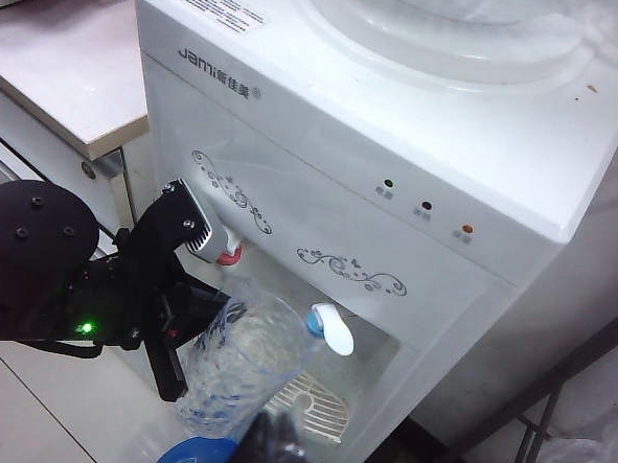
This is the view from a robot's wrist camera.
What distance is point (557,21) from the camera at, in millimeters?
300mm.
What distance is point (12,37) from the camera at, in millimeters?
579mm.
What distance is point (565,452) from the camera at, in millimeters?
632mm.
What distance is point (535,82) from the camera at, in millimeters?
291mm.
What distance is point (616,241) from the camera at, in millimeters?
524mm.
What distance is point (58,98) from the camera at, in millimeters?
525mm.
